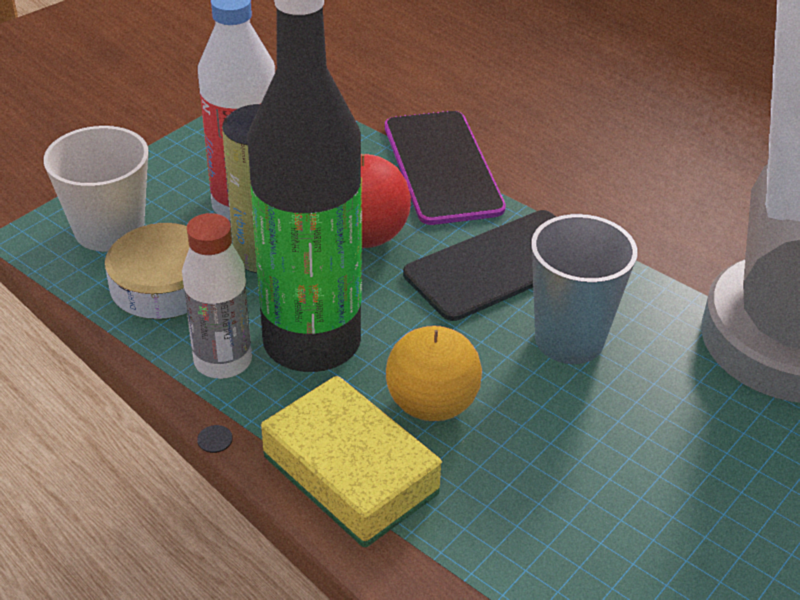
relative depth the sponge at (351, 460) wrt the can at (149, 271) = -0.136 metres
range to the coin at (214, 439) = 0.850 metres
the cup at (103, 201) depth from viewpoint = 0.957 metres
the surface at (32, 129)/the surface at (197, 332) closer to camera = the surface at (197, 332)
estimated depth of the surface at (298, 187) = 0.789 metres
